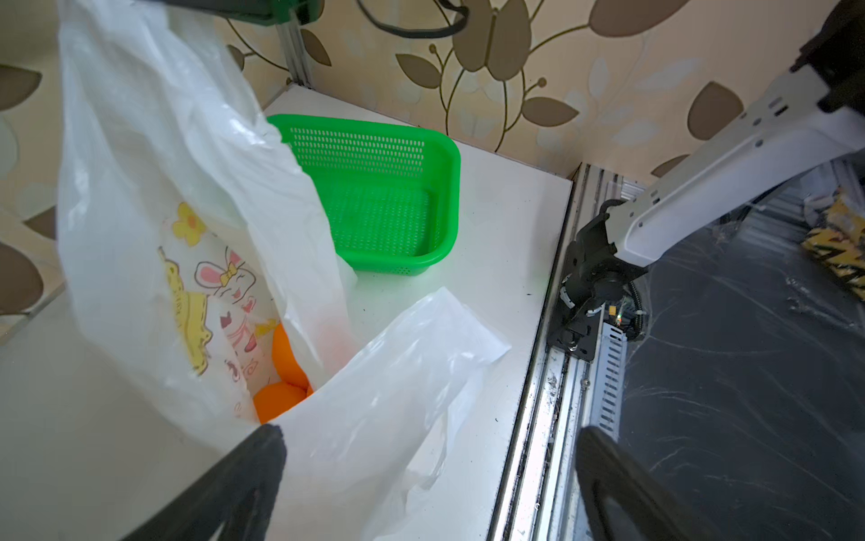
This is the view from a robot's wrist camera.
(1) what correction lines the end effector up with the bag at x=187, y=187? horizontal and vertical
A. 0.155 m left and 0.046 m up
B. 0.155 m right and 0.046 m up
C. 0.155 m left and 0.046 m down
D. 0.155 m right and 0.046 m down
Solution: A
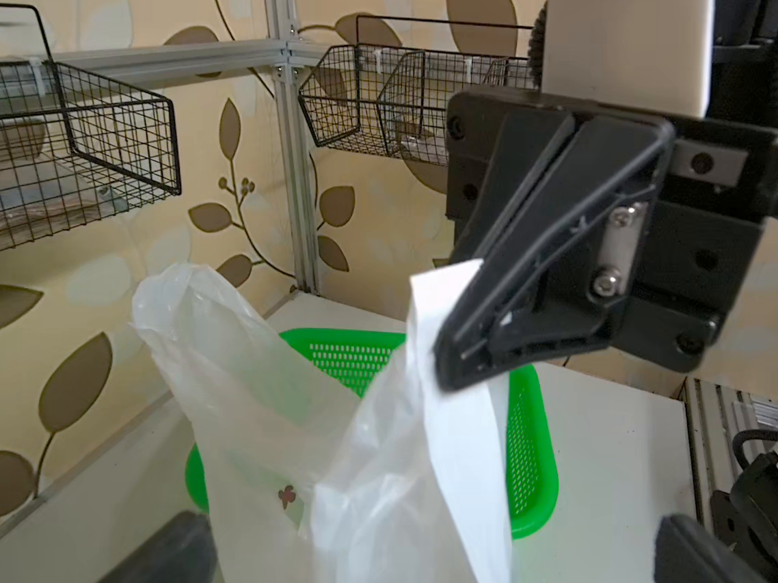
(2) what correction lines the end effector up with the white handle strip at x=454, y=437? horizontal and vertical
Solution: 0.004 m right and 0.008 m up.
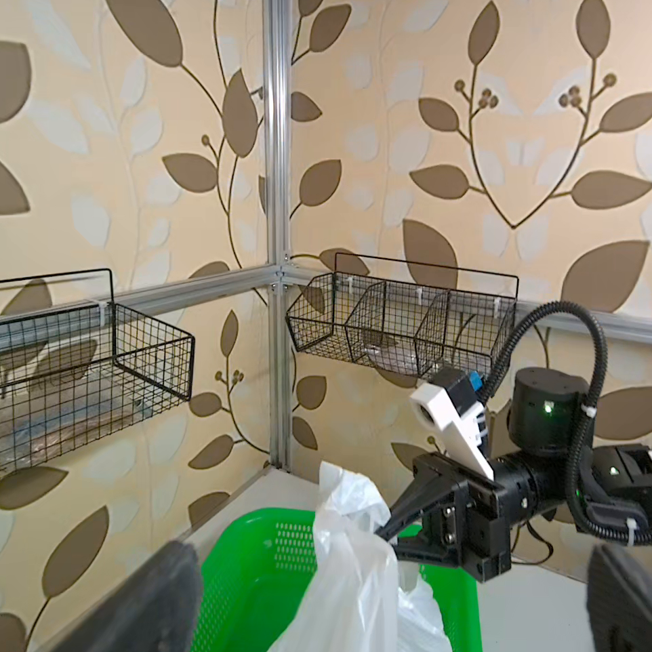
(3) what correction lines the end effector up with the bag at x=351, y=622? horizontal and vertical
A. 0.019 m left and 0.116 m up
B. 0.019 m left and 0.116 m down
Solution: B
